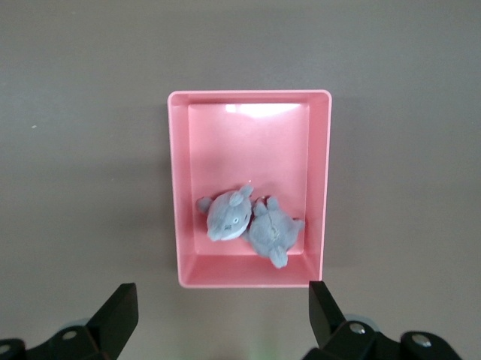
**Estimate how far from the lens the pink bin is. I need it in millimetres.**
Approximately 538 mm

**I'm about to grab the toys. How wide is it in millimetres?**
Approximately 78 mm

